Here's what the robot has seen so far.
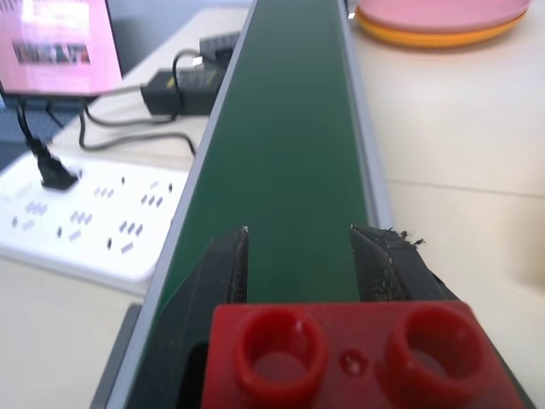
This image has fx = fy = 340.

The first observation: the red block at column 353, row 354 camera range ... 55 mm.
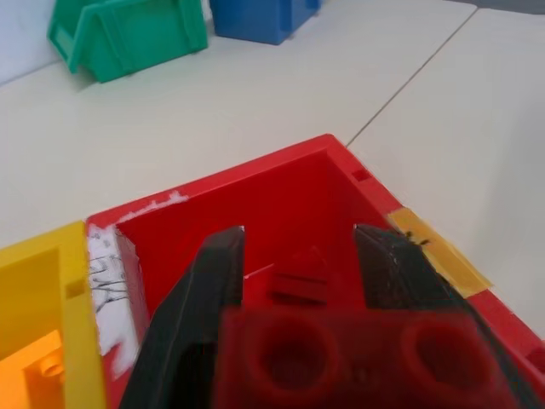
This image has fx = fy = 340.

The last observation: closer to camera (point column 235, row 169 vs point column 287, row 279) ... Point column 235, row 169.
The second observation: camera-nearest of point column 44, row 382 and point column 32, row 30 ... Point column 44, row 382.
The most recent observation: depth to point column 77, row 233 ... 134 mm.
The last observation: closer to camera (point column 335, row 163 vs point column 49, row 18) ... Point column 335, row 163.
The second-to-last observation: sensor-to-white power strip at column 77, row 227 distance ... 243 mm.
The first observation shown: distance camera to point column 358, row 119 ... 209 mm.
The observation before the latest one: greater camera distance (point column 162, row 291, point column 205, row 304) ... Point column 162, row 291.
